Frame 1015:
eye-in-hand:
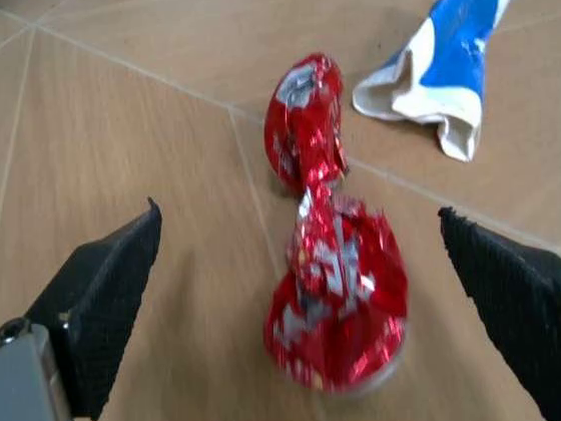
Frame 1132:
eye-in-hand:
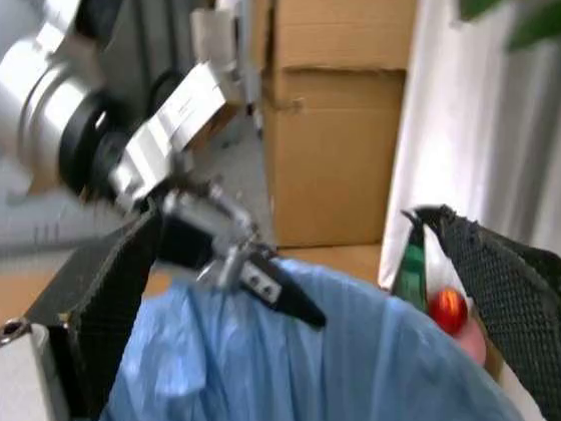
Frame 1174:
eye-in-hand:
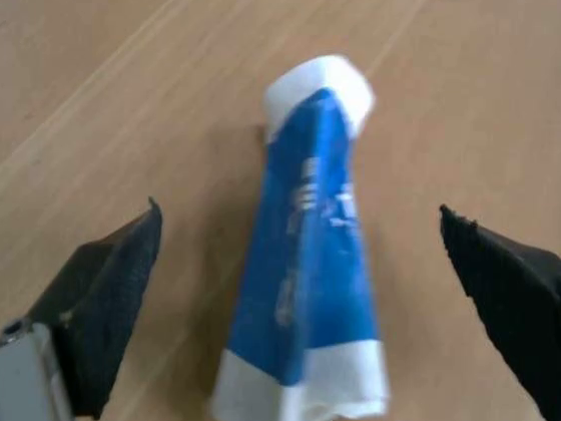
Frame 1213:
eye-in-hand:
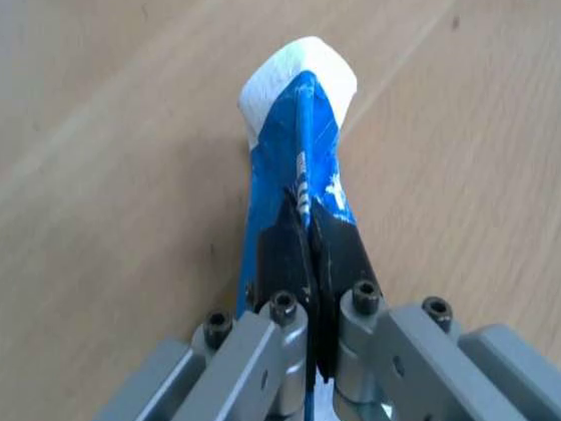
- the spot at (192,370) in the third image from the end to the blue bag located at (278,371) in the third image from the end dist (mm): 65
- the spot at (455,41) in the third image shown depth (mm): 227
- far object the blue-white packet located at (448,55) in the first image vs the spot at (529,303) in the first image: blue-white packet located at (448,55) in the first image
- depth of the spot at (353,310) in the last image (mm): 94
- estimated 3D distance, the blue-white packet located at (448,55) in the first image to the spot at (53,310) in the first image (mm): 247
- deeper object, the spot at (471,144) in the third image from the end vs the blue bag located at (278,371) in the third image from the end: spot at (471,144) in the third image from the end
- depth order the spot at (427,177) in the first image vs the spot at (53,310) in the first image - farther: spot at (427,177) in the first image
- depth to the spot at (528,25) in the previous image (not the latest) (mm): 230
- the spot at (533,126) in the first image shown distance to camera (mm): 234
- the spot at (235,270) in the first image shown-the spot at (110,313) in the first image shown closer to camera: spot at (110,313) in the first image shown
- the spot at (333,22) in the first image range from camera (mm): 296
